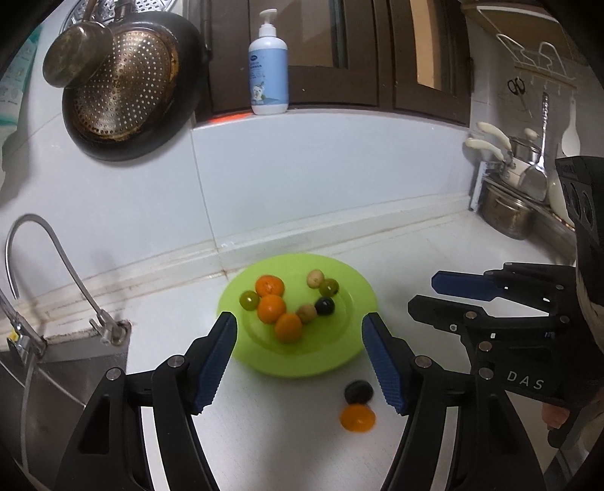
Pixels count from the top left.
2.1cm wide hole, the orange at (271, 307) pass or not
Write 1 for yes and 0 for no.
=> 0
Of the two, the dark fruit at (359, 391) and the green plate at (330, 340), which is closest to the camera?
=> The dark fruit
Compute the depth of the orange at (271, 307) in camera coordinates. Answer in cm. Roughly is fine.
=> 28cm
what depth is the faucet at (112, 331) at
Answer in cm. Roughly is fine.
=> 27cm
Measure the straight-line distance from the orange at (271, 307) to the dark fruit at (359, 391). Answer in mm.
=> 145mm
